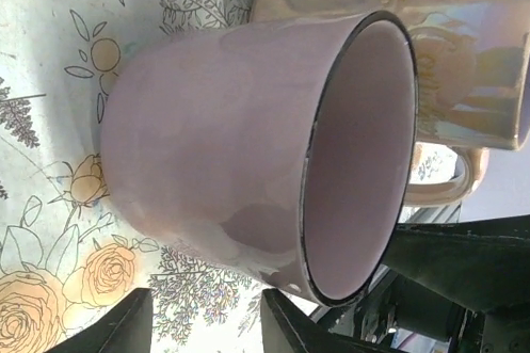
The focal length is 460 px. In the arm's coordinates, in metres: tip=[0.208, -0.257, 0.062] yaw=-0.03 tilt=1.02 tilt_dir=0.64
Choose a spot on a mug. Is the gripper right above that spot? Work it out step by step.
Mug: at (258, 176)
Going straight down, the gripper lands at: (105, 256)
Gap right in the picture ≈ -0.009 m, after correcting for the viewing angle (in raw pixels, the point is right of the landing spot)
Gap up in the picture ≈ 0.043 m
Picture right, in the arm's axes = (cos(yaw), sin(yaw)) = (cos(-0.03), sin(-0.03)) = (1.000, -0.030)
Picture up, in the arm's axes = (-sin(yaw), cos(yaw)) = (0.030, 1.000)
Move = gap right × picture right + gap up × picture up = -0.009 × (1.000, -0.030) + 0.043 × (0.030, 1.000) = (-0.008, 0.043) m
Goal = tip + move = (0.208, -0.257) + (-0.008, 0.043) = (0.200, -0.214) m
Distance to move = √((-0.008)² + 0.043²) = 0.044 m
Lined up (within 0.02 m)? 0.044 ≥ 0.02, so no
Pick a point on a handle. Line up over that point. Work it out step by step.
Handle: at (434, 194)
Going straight down, the gripper lands at: (105, 256)
Gap right in the picture ≈ 0.150 m
Gap up in the picture ≈ 0.010 m
Picture right, in the arm's axes = (cos(yaw), sin(yaw)) = (cos(-0.03), sin(-0.03)) = (1.000, -0.030)
Picture up, in the arm's axes = (-sin(yaw), cos(yaw)) = (0.030, 1.000)
Move = gap right × picture right + gap up × picture up = 0.150 × (1.000, -0.030) + 0.010 × (0.030, 1.000) = (0.150, 0.006) m
Goal = tip + move = (0.208, -0.257) + (0.150, 0.006) = (0.358, -0.251) m
Distance to move = √(0.150² + 0.006²) = 0.150 m
Lined up before the move (within 0.02 m)? 0.150 ≥ 0.02, so no
